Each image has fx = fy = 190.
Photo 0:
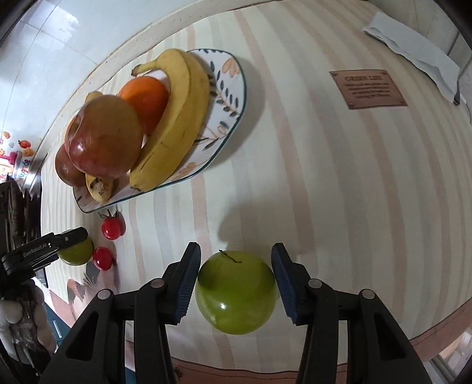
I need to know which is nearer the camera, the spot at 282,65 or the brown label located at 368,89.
brown label located at 368,89
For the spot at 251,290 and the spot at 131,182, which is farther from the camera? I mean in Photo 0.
spot at 131,182
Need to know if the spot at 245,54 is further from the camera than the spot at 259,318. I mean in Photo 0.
yep
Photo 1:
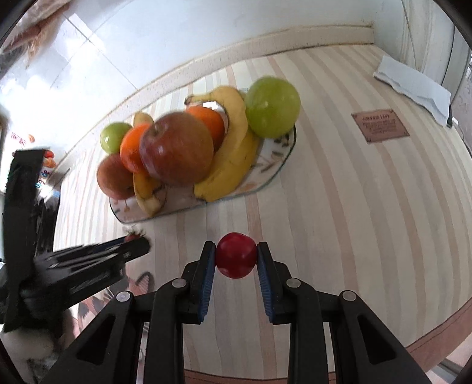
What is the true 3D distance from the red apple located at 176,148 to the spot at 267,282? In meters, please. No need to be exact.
0.11
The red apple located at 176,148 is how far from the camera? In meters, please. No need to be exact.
0.13
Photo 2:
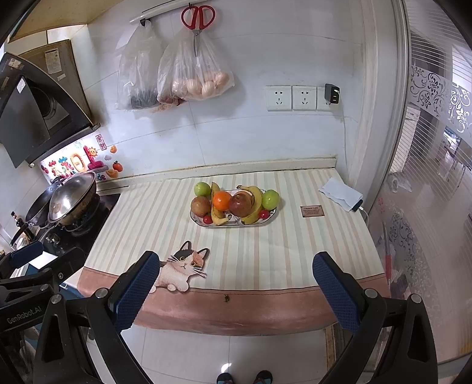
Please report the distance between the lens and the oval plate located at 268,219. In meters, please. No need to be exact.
0.54
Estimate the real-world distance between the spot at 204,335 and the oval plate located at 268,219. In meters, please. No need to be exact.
0.94
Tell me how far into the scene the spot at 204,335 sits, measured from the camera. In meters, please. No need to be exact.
0.91
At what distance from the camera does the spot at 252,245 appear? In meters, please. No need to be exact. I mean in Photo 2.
0.51
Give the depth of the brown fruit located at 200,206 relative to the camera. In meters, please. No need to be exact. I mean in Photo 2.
0.57
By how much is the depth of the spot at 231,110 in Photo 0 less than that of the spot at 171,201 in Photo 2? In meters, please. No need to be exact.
0.56
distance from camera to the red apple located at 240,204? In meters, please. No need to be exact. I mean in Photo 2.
0.51
